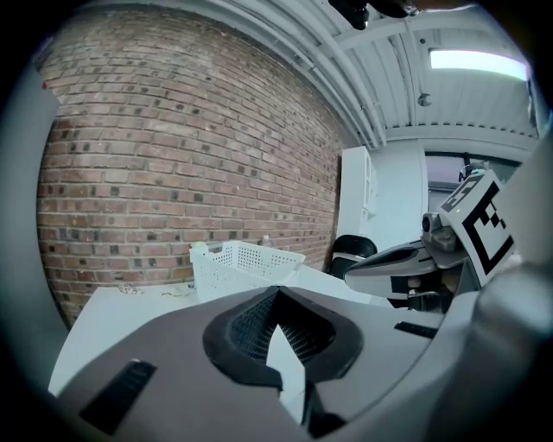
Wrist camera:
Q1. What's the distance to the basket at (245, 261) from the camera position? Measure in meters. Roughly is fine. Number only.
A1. 0.59

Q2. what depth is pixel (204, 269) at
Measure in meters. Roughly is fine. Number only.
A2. 0.37

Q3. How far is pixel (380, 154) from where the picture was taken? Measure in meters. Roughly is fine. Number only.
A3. 1.82

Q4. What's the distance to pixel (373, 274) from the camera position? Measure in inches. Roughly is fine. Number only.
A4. 4

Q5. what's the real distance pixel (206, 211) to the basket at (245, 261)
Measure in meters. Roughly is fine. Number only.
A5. 0.29

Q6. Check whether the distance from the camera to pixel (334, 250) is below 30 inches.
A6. Nope.

